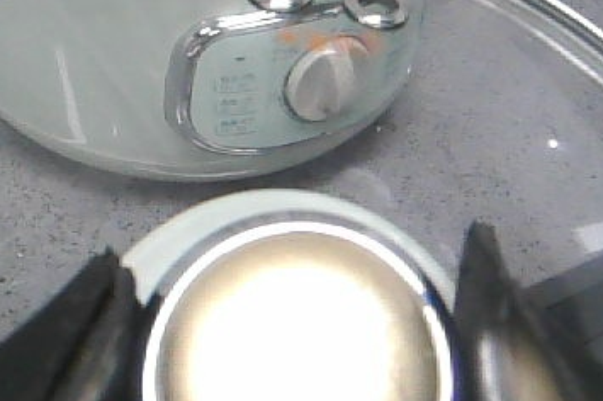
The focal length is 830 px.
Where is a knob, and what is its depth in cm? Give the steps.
Position in the image: (330, 75)
Endpoints: (288, 105), (367, 53)
Apparent size = √((367 − 288)² + (105 − 53)²) = 95 px
Real size ≈ 3.9 cm
Depth = focal length × real size / apparent size = 830 × 3.9 / 95 = 34.1 cm
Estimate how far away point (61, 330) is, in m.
0.093
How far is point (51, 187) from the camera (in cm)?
39.5
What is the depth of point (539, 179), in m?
0.433
